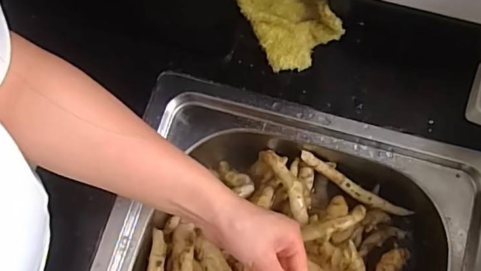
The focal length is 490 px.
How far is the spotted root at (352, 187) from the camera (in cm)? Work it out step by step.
Edges: (300, 152), (404, 216)
Actual size ~ 15.5 cm
Size in pixels = sqrt((404 - 300)**2 + (216 - 152)**2) = 122 px
Distance = focal length * actual size / size in pixels = 490 * 15.5 / 122 = 62.3 cm
